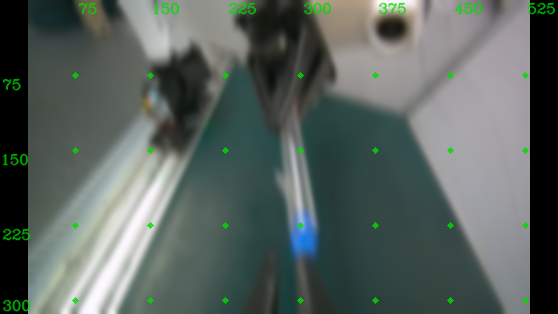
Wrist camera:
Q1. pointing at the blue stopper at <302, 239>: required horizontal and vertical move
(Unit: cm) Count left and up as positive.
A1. (-1, 1)

